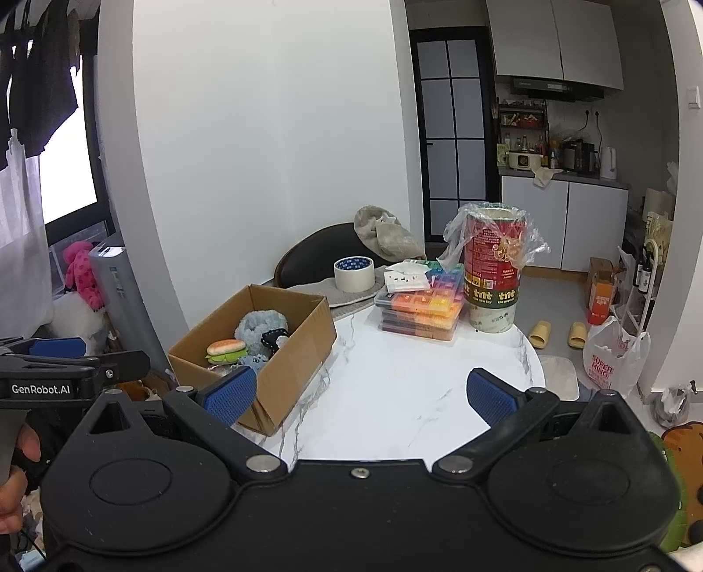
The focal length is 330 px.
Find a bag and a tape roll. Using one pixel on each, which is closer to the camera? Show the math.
Bag: pixel (614, 354), depth ≈ 105.2 cm
Tape roll: pixel (352, 271), depth ≈ 66.7 cm
Compare the depths: 66.7 < 105.2
Closer: tape roll
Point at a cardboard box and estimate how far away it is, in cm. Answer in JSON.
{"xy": [281, 382], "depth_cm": 37.8}
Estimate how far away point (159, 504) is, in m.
0.04
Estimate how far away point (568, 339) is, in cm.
147.4
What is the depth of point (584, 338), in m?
1.42
